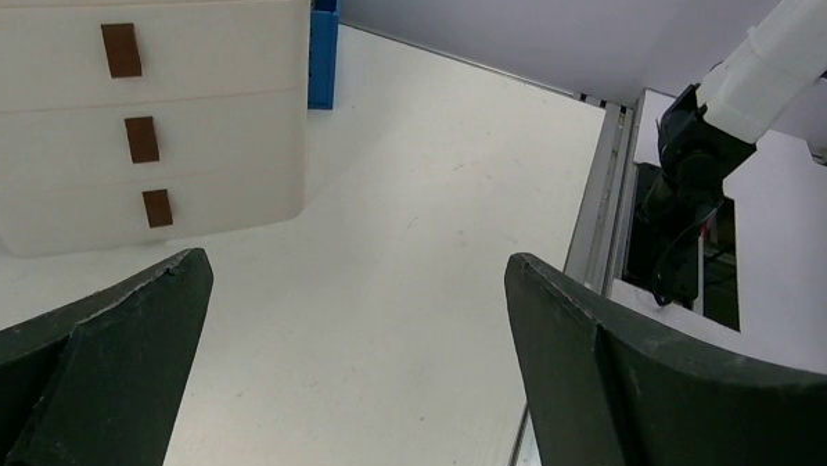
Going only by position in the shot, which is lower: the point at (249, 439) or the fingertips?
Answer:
the point at (249, 439)
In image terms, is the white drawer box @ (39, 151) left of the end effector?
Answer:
yes
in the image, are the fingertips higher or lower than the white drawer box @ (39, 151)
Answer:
lower
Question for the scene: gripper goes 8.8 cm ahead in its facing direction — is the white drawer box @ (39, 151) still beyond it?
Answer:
yes
